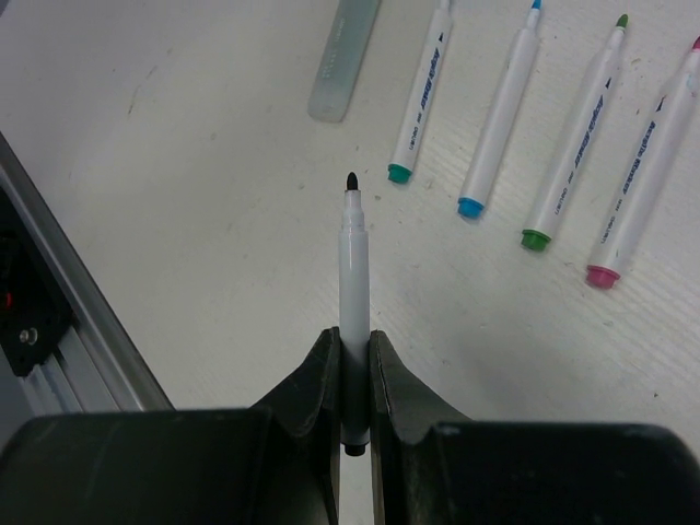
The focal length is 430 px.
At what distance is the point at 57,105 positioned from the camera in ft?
1.249

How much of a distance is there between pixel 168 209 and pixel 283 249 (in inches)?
4.15

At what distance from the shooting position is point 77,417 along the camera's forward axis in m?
0.035

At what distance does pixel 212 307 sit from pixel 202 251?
0.039 meters

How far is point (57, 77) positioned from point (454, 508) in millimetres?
493

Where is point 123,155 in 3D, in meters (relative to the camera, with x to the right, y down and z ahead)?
(-0.184, -0.088, 0.332)

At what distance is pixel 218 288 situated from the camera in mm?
274

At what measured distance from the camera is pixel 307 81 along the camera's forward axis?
26.5 cm

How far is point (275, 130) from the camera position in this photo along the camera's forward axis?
27.1cm

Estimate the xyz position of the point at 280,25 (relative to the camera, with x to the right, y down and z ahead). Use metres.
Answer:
(-0.051, -0.160, 0.281)

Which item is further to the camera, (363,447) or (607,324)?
(607,324)

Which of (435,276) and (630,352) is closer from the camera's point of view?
(630,352)

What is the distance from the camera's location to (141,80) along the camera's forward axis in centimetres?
33.5

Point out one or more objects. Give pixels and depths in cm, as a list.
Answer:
- metal rail (94,310): 32.1 cm

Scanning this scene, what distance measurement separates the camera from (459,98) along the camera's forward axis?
0.223 meters

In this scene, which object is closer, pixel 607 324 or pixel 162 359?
pixel 607 324

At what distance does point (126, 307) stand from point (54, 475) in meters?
0.312

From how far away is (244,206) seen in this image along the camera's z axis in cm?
27.4
